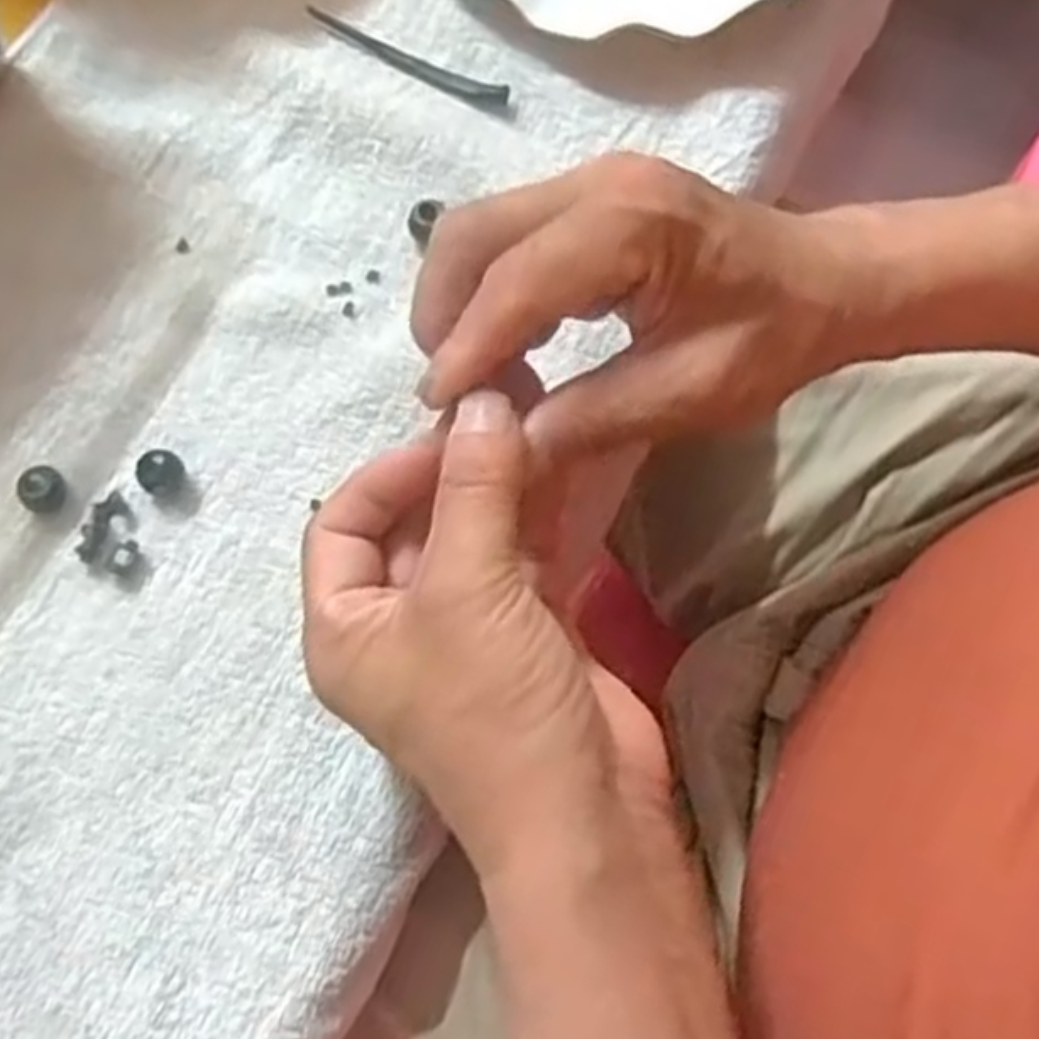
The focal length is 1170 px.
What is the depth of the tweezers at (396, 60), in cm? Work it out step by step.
Edges: (307, 14), (510, 97)
Actual span parallel to the image plane ≈ 8.6 cm
Apparent span = √((510 − 307)² + (97 − 14)²) = 219 px
Distance = focal length × actual span / apparent span = 1170 × 8.6 / 219 = 45.9 cm
